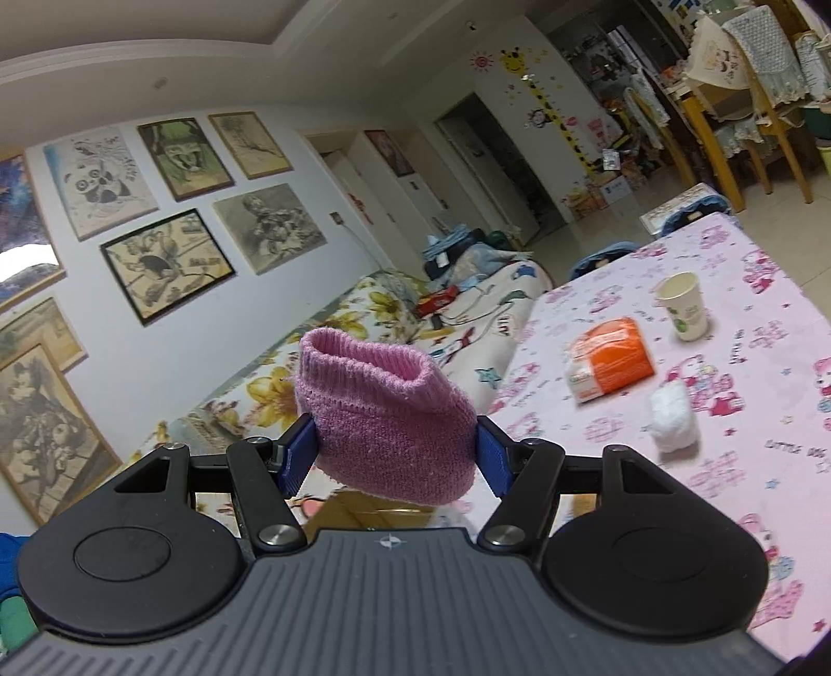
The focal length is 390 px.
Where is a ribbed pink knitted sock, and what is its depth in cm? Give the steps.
Location: (396, 428)
Endpoints: (297, 399), (474, 439)
Apparent size = sqrt((474 - 297)**2 + (439 - 399)**2) = 181 px
True size ~ 5.5 cm
Depth = focal length * true size / apparent size = 390 * 5.5 / 181 = 11.9 cm
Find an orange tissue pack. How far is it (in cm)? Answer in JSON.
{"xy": [610, 358], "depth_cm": 36.1}
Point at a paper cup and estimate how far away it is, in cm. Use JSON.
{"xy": [679, 291], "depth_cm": 34.1}
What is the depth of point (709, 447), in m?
0.211
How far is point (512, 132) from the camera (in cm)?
327.9
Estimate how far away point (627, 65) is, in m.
2.771
